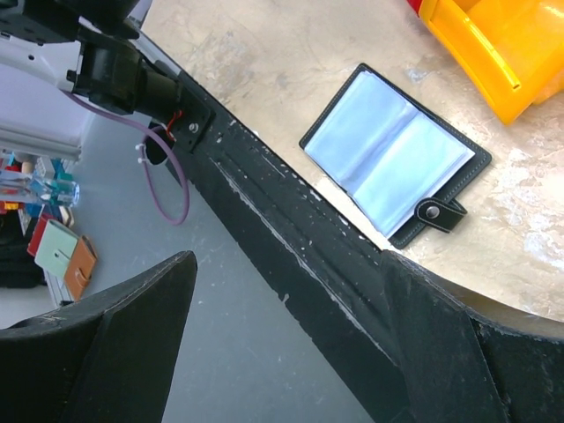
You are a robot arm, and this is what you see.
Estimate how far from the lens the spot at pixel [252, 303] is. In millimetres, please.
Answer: About 391 millimetres.
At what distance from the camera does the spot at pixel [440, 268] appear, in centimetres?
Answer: About 27.9 centimetres.
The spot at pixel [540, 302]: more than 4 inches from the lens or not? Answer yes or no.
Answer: Yes.
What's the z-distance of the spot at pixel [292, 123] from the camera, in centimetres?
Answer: About 38.9 centimetres.
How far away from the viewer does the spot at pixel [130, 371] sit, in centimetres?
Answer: About 9.0 centimetres.
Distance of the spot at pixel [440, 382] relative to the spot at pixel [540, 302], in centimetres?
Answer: About 19.8 centimetres.
